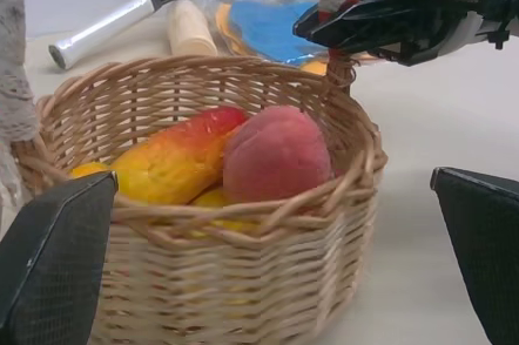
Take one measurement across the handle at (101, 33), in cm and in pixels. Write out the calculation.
Physical size ≈ 15.9 cm
Endpoints: (54, 60), (153, 4)
Size in the image = √((153 − 54)² + (60 − 4)²) = 114 px
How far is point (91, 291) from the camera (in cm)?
8.3
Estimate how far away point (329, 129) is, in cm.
30.5
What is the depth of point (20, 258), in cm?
6.4
